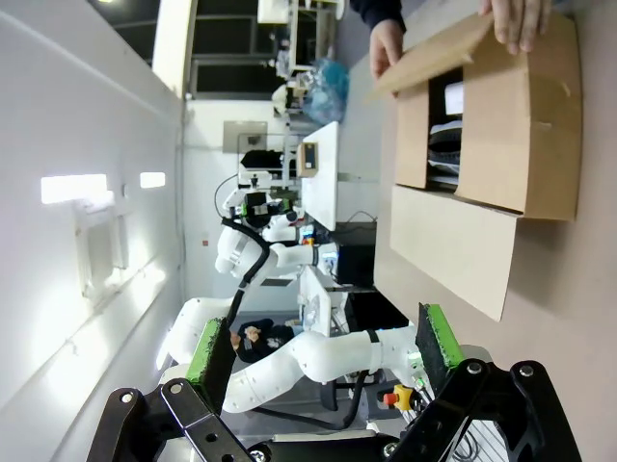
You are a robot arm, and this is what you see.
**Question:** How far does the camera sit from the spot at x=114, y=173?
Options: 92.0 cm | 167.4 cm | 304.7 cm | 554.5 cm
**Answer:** 304.7 cm

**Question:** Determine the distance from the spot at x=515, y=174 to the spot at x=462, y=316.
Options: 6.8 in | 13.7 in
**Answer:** 13.7 in

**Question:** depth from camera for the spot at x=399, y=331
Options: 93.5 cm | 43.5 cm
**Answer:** 93.5 cm

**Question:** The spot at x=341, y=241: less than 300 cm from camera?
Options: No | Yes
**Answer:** Yes

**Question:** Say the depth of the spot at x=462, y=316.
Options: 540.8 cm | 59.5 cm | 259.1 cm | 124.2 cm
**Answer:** 59.5 cm

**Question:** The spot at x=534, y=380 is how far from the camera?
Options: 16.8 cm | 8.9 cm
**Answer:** 8.9 cm

